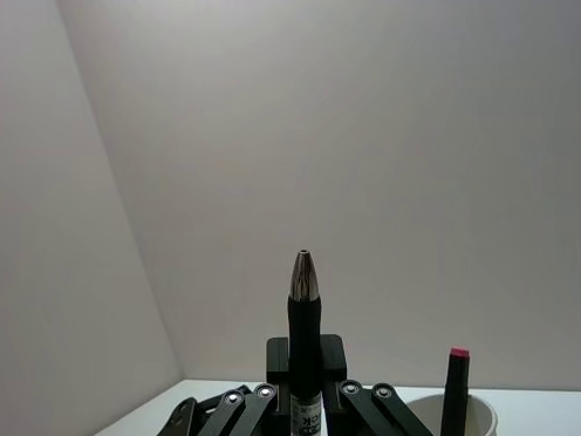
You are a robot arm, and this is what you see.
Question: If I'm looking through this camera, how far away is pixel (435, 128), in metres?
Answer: 0.526 metres.

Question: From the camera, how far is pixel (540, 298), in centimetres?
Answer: 50.8 centimetres.

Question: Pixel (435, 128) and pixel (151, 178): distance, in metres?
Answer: 0.538 metres.

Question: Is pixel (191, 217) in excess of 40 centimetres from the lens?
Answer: Yes.

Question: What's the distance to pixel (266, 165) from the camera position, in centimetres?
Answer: 68.2 centimetres.

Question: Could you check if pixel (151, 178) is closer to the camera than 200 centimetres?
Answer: Yes.

